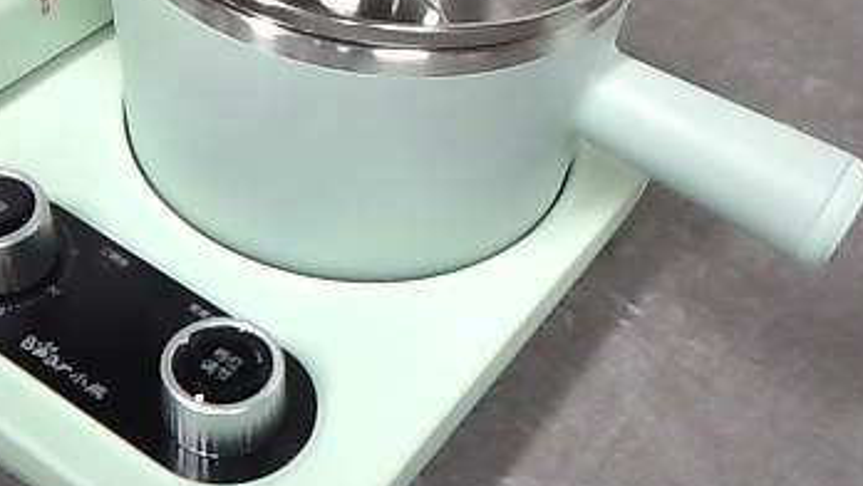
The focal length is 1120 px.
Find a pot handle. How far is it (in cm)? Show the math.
Location: (792, 189)
Edges: (595, 79), (851, 221)
Apparent size = √((851 − 595)² + (221 − 79)²) = 293 px
True size ≈ 7.9 cm
Distance from the camera = focal length × true size ÷ apparent size = 1120 × 7.9 ÷ 293 = 30.2 cm
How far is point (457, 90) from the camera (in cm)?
28.7
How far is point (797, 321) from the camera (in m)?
0.430
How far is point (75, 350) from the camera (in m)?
0.312
